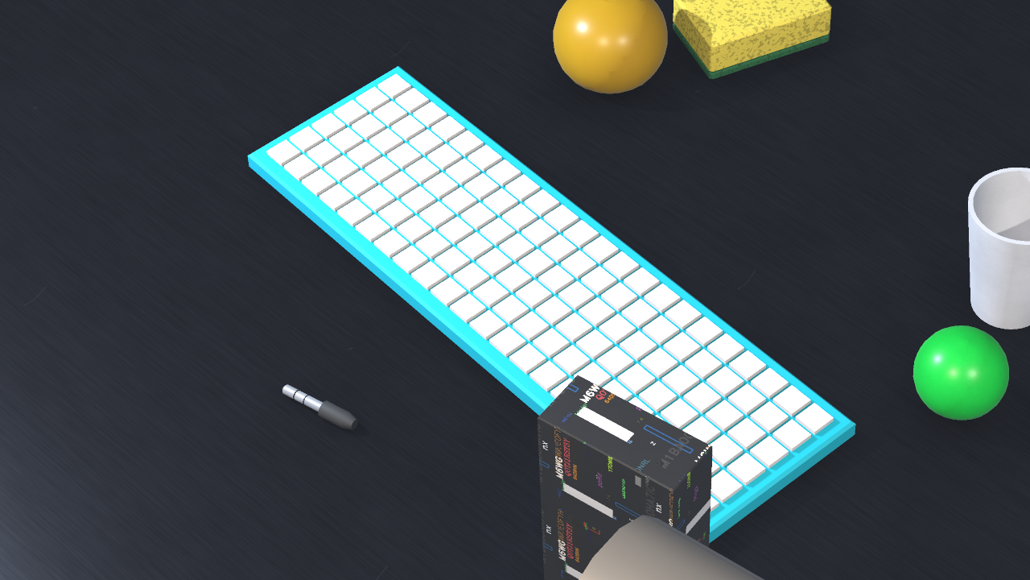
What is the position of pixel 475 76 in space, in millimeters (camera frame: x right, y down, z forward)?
(-27, -147, 1759)

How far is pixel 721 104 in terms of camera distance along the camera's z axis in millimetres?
1732

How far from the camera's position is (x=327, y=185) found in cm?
166.7

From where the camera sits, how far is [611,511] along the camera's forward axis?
131.9 cm

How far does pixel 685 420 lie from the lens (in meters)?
1.521

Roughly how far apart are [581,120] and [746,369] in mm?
260

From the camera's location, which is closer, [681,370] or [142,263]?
[681,370]

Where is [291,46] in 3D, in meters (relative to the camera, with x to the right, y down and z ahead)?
(-0.157, -0.171, 1.787)

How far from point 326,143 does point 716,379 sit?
32.8 cm

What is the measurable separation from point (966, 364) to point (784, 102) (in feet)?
0.989

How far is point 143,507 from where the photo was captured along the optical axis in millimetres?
1512

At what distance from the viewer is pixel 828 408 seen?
5.013ft

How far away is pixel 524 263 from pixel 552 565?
0.278 metres

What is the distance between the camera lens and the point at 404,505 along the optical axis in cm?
150.6

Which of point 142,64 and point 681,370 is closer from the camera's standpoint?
point 681,370

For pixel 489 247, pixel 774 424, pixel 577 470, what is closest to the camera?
pixel 577 470

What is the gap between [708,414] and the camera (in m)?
1.524
